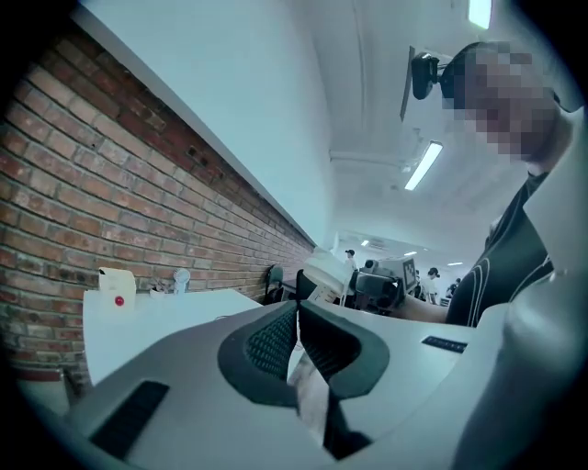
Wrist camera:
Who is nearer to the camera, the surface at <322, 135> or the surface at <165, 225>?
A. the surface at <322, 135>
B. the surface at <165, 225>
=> B
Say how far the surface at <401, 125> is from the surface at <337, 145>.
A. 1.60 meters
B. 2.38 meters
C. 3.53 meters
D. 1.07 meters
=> D
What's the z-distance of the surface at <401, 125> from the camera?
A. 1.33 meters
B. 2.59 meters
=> A
